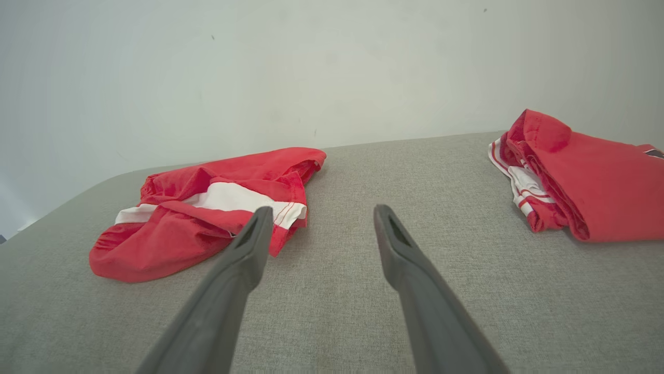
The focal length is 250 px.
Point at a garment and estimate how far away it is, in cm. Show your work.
Position in the image: (201, 199)
Edge pixels: (99, 236), (305, 197)
Size in pixels = √((305 - 99)² + (236 - 197)²) = 210 px
Real size ≈ 25.3 cm
Depth = focal length × real size / size in pixels = 250 × 25.3 / 210 = 30.1 cm
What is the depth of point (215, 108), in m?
0.630
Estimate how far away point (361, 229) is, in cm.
26.2
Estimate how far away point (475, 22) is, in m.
0.485
